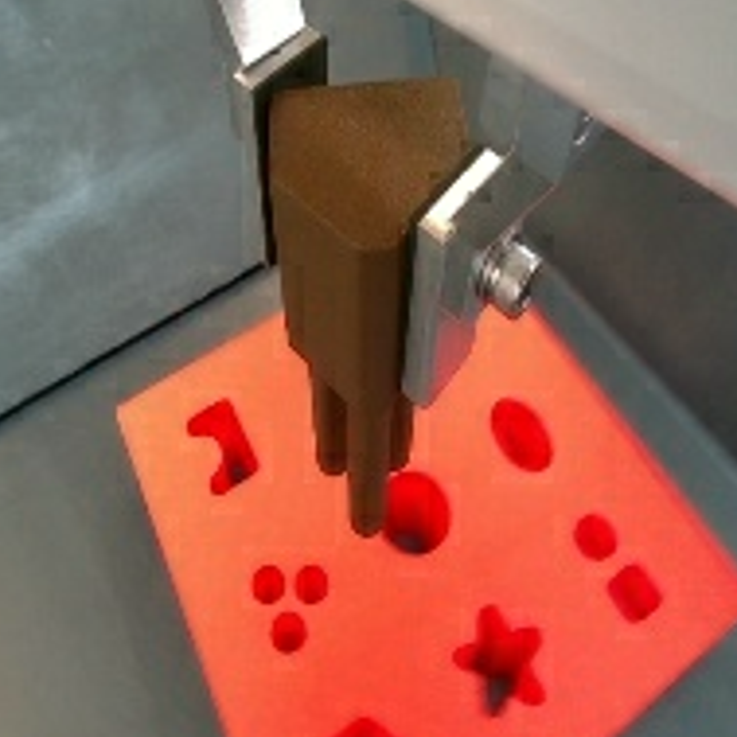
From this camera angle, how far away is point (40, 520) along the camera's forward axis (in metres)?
0.337

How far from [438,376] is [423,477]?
0.599ft

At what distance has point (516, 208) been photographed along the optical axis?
0.109 m

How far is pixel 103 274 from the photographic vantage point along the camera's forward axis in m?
0.392

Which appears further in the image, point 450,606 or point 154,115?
point 154,115

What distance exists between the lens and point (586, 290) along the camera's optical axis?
43.6cm

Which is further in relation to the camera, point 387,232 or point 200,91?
point 200,91

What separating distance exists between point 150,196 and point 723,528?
0.385m

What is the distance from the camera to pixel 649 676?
0.263 m

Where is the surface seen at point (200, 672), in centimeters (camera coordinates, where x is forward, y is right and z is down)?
(30.1, -8.6, 11.8)

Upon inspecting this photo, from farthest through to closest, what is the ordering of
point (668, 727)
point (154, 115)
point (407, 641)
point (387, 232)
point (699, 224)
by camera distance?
point (154, 115), point (699, 224), point (668, 727), point (407, 641), point (387, 232)

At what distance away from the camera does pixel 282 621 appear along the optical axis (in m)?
0.270

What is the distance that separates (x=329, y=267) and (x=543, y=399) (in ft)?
0.781

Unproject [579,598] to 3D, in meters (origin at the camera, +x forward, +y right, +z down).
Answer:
(0.279, 0.096, 0.079)

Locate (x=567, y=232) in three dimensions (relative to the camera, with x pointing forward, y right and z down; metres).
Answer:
(0.438, 0.137, -0.070)

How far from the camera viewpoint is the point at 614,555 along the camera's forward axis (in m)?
0.290

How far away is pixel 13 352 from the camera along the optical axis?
36.8 cm

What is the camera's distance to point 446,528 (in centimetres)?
30.1

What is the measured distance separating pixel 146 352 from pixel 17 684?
0.171 meters

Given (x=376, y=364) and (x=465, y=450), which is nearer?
(x=376, y=364)

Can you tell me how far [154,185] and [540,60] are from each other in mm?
371

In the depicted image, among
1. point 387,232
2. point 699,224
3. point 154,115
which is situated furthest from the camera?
point 154,115

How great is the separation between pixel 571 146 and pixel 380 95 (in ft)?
0.135
